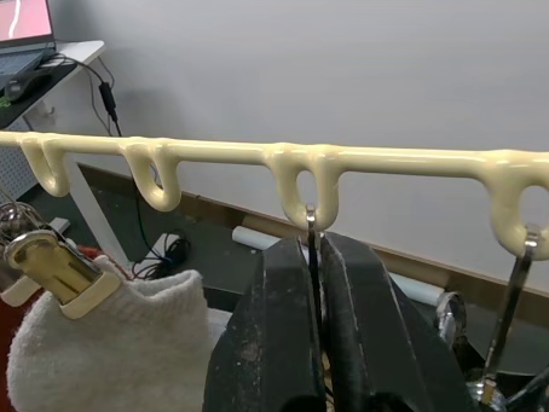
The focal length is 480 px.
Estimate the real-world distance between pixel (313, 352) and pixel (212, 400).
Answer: 1.5 cm.
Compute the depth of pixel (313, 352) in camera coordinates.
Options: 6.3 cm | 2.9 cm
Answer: 6.3 cm
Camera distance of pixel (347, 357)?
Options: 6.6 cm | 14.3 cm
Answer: 6.6 cm
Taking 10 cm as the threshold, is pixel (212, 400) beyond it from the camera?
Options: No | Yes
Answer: No
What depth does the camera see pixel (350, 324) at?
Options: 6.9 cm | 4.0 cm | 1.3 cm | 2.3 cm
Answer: 6.9 cm
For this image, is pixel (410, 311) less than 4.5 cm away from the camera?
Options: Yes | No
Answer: No
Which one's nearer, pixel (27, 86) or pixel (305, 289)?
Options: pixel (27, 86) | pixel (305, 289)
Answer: pixel (305, 289)
